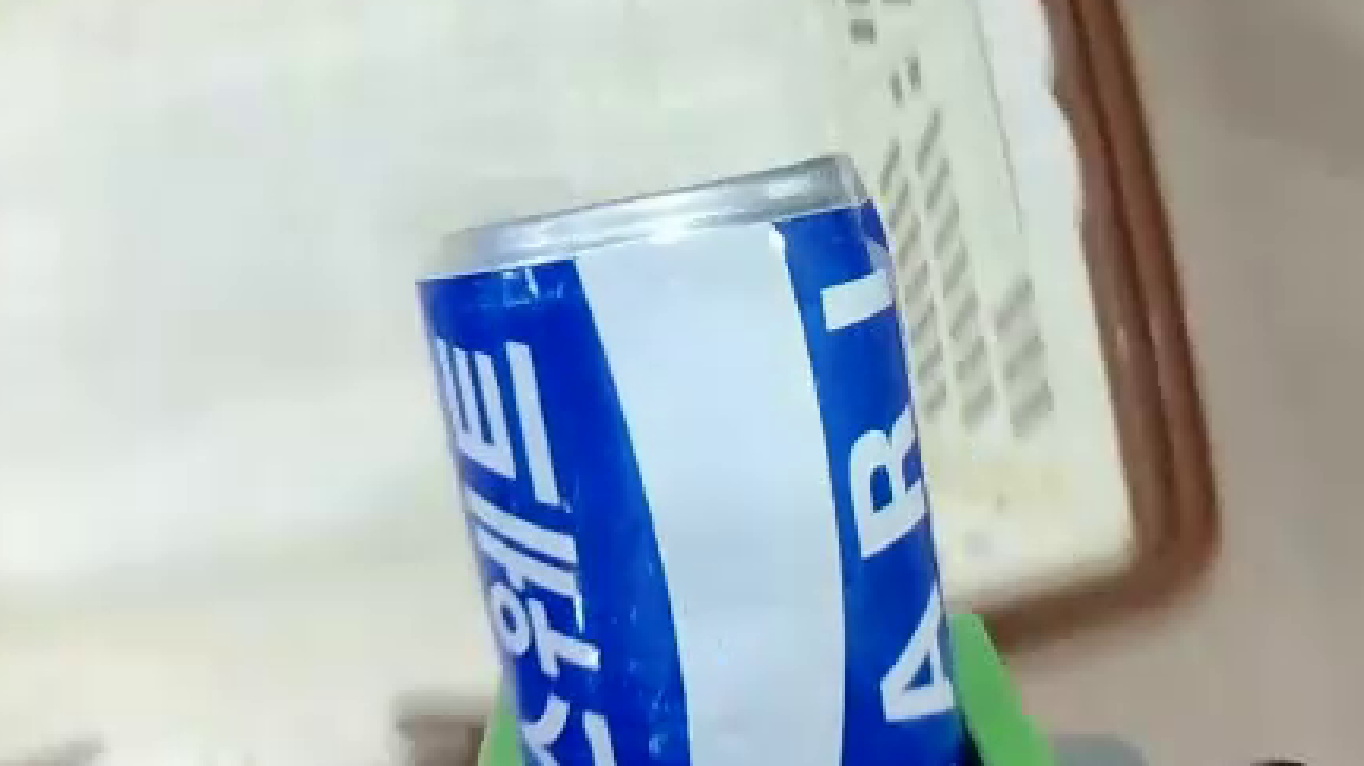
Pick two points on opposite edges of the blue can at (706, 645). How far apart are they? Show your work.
Physical span ≈ 4.5 cm
Edge pixels: (506, 683), (942, 602)
Span in pixels = √((942 − 506)² + (683 − 602)²) = 443 px
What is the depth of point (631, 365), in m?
0.100
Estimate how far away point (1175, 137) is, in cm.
42.5
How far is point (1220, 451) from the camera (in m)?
0.427
